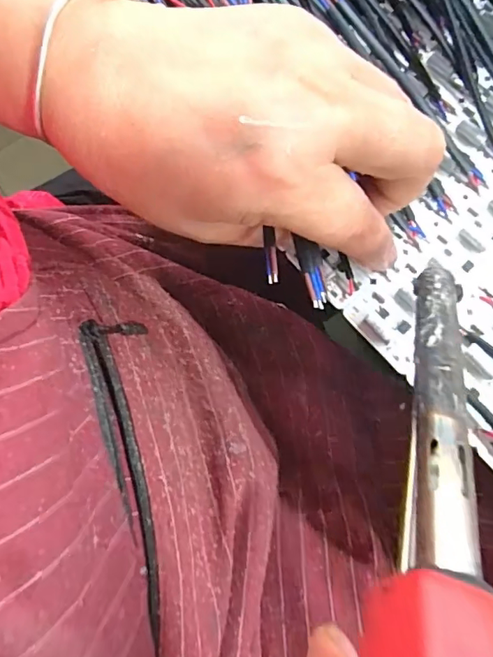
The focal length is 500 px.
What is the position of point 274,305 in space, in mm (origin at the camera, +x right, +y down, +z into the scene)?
(16, -22, 323)

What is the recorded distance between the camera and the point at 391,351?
21.1cm

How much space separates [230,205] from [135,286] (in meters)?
0.143

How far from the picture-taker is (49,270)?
0.757ft

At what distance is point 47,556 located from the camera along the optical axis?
148 mm

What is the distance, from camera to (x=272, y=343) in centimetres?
31.8

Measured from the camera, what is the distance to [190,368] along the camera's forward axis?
27.1cm

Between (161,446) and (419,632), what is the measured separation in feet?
0.489

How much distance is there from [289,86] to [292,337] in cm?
19.8

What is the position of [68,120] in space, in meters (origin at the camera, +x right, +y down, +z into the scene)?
(-0.061, -0.072, 0.153)

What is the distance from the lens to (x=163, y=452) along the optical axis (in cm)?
23.4

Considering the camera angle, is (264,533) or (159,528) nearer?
(159,528)

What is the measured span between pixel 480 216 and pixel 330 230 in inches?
3.96

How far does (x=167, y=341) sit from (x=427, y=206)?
0.149m

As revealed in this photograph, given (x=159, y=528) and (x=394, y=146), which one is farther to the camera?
(x=159, y=528)

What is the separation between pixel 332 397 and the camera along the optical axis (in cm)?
31.0

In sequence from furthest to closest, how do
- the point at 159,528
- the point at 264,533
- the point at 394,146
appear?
1. the point at 264,533
2. the point at 159,528
3. the point at 394,146

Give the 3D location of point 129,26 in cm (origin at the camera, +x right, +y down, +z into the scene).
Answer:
(-4.0, -10.3, 14.8)

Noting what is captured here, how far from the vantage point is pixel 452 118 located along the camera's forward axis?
23.1cm

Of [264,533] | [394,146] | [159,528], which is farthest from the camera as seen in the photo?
[264,533]

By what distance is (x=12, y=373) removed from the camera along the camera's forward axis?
6.21 inches

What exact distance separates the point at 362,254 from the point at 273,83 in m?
0.073
